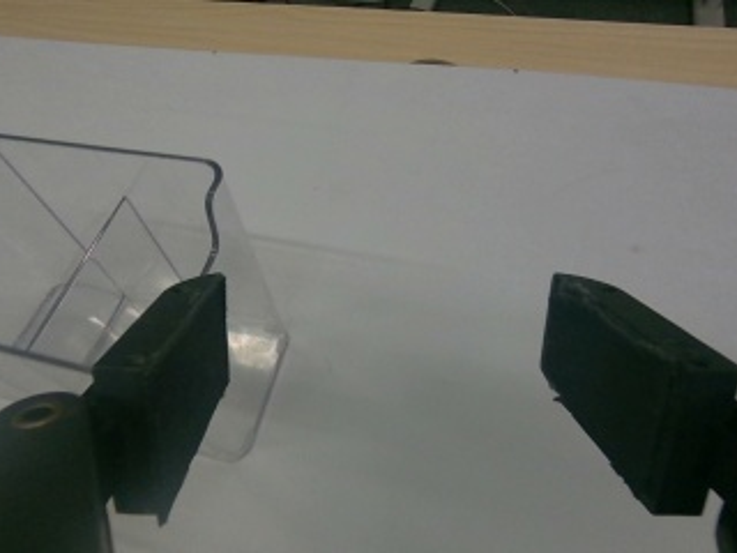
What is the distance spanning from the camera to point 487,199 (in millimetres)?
258

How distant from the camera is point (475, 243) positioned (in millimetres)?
244

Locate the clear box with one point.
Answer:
[49,263]

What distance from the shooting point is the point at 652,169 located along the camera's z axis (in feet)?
0.86

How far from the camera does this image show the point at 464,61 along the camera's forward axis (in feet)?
1.15

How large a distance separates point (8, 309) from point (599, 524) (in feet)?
0.90

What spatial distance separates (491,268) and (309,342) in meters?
0.09

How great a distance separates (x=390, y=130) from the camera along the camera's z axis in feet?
0.95

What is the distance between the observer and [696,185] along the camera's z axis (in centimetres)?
25.4

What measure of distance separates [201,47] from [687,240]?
0.36 m

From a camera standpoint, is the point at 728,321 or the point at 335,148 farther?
the point at 335,148

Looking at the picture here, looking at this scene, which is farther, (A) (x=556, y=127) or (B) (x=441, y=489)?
(A) (x=556, y=127)

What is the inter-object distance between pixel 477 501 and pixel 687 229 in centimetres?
16.1

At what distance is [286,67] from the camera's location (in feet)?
1.08

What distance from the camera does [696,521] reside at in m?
0.17

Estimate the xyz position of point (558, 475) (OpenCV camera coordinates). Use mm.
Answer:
(69, 72, 186)

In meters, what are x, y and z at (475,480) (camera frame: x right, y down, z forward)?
(0.039, 0.075, 0.186)

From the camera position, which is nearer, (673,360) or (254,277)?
(673,360)
